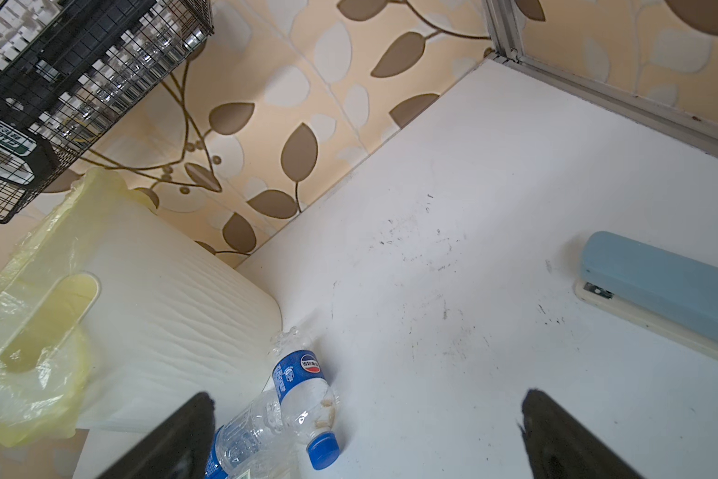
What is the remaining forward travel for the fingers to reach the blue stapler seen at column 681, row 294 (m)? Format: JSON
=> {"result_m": 0.104}
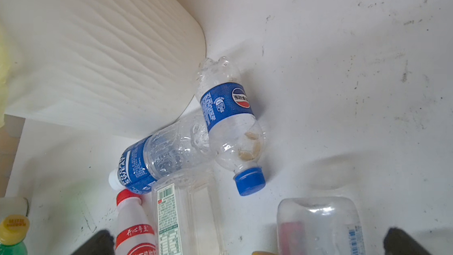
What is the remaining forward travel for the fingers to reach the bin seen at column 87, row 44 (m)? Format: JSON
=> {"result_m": 0.196}
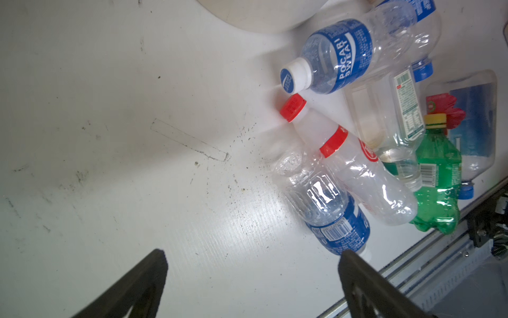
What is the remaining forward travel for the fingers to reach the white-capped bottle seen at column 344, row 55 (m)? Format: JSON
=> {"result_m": 0.132}
